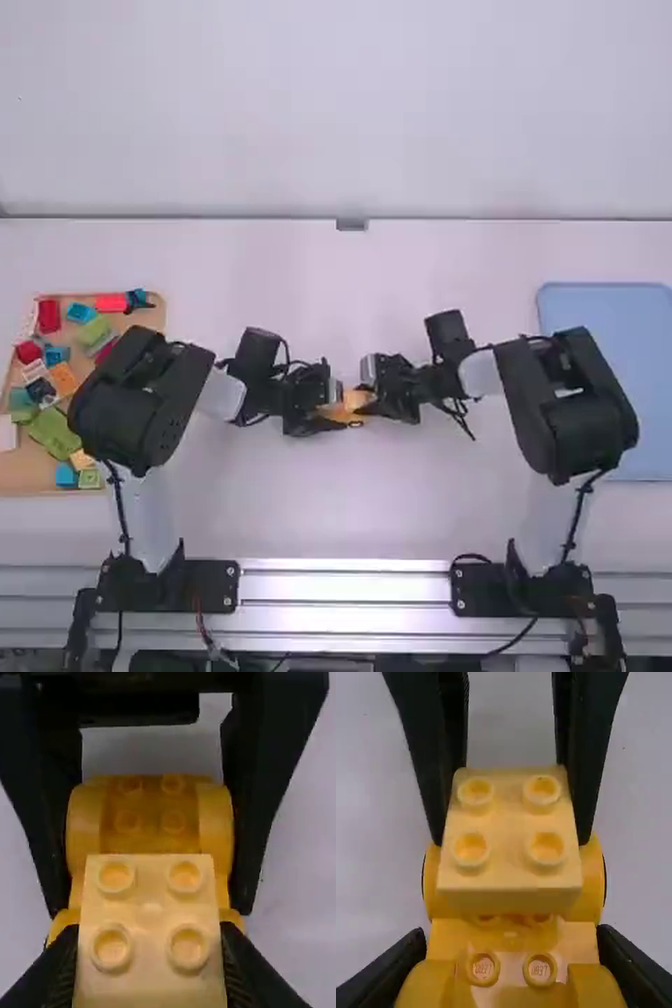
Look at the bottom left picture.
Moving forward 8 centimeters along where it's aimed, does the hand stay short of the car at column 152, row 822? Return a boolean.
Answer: False
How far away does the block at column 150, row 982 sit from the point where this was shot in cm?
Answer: 8
